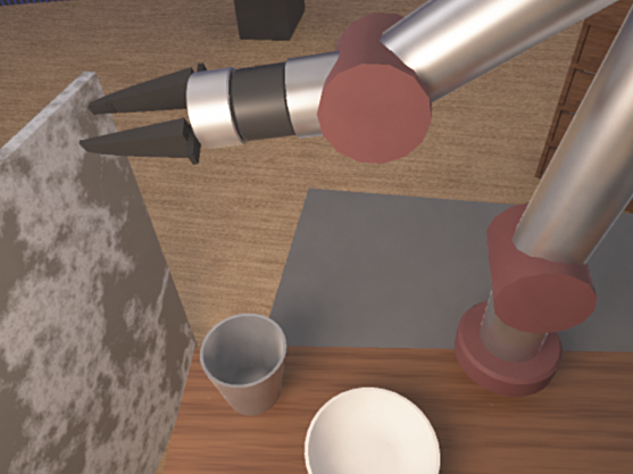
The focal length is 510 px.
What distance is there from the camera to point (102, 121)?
79.6cm

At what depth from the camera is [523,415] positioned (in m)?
0.542

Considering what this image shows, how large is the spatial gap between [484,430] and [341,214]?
0.373m

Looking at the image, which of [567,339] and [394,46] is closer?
[394,46]

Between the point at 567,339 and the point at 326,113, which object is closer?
the point at 326,113

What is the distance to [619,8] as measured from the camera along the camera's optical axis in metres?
1.268

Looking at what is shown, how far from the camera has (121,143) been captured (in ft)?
1.413

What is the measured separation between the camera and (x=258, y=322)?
1.807 feet

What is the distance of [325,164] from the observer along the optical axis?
188.4 centimetres

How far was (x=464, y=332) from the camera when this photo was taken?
578mm

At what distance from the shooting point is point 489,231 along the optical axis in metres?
0.519

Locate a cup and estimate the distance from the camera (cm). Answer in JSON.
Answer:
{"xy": [246, 362], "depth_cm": 58.8}

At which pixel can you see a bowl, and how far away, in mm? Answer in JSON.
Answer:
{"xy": [372, 455], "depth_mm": 515}

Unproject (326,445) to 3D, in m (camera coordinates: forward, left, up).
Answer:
(0.518, -0.010, -0.212)

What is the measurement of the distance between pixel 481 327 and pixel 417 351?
81 mm

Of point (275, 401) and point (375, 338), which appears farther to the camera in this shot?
point (375, 338)

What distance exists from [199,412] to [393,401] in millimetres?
214

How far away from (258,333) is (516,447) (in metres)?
0.292

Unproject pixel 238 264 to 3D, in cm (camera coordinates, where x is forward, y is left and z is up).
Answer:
(154.1, 24.0, -8.4)
